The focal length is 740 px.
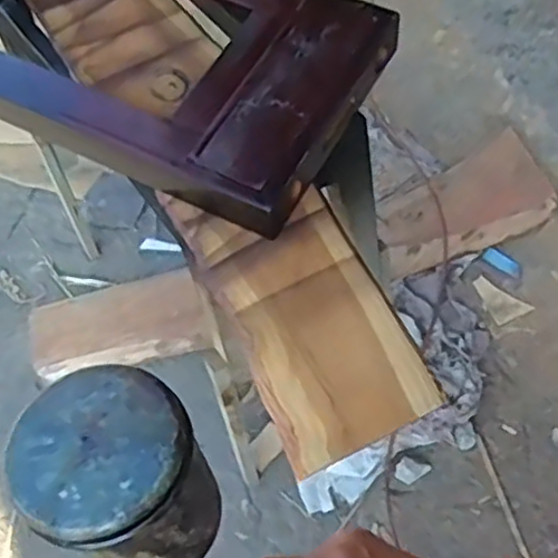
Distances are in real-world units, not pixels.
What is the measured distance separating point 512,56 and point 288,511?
3.794 feet

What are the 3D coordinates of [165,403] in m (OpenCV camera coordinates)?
(-0.050, 0.056, 0.329)

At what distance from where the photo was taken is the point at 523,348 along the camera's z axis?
148.4 centimetres

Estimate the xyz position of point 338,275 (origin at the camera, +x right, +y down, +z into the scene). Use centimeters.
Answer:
(6.0, -0.4, 74.6)

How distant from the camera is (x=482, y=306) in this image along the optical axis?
5.046 feet

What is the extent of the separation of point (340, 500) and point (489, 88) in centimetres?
99.7

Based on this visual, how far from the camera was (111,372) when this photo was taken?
0.341 meters

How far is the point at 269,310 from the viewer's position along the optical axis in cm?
73.2

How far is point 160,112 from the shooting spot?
877mm

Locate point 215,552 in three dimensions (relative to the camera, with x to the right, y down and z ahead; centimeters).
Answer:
(-11.8, 51.4, 137.2)

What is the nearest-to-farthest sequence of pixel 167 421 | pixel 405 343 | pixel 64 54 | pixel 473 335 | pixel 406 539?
pixel 167 421, pixel 405 343, pixel 64 54, pixel 406 539, pixel 473 335

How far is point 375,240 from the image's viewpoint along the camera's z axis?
107.3 centimetres

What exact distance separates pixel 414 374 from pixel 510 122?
3.798ft

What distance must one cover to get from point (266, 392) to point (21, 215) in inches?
47.86

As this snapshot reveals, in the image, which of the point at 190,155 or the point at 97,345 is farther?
the point at 97,345

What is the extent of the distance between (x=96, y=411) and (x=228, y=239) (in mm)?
456

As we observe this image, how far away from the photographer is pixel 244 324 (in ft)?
2.375

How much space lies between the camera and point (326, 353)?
70.5 cm

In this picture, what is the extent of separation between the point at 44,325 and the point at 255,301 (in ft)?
3.005

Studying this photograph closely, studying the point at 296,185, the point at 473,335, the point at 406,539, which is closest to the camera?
the point at 296,185

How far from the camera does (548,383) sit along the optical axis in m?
1.452

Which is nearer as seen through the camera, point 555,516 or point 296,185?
point 296,185
